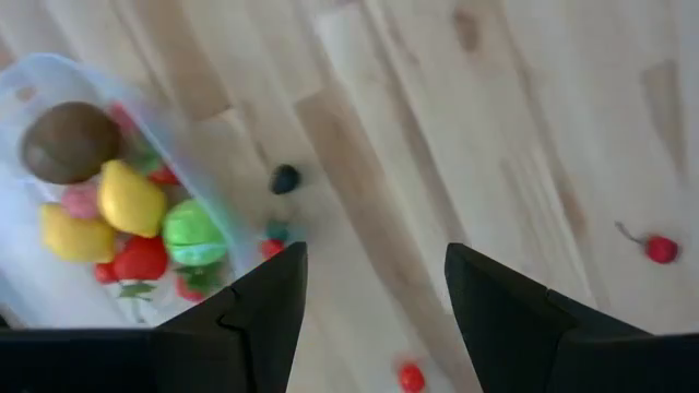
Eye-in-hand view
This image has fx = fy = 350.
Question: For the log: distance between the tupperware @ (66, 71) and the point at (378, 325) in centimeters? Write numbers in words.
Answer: Thirty-four centimetres

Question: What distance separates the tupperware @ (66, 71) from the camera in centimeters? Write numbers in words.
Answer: Twenty-eight centimetres

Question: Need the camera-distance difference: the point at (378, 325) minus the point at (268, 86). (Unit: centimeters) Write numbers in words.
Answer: Four centimetres

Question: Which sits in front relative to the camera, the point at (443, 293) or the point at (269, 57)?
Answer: The point at (269, 57)

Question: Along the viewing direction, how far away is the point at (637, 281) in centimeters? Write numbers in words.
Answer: Thirty-three centimetres

